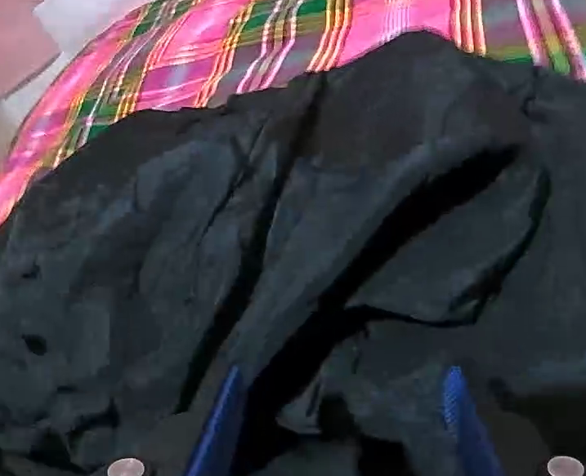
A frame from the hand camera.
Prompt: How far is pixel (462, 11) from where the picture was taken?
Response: I'd say 40.5 cm.

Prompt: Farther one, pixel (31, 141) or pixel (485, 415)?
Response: I think pixel (31, 141).

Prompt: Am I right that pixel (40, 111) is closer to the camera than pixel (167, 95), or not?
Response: no

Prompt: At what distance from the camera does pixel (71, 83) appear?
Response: 74.1 cm, roughly.

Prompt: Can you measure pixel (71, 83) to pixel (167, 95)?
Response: Roughly 29.8 cm.

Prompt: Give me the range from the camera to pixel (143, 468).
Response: Looks like 7.4 cm.

